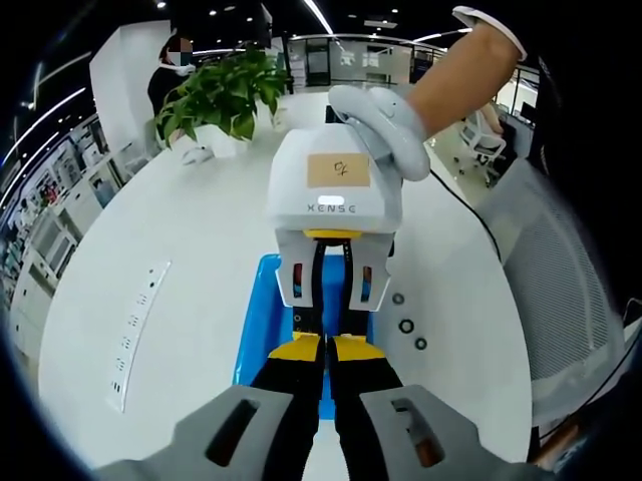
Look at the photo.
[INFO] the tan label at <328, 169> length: 0.025m.
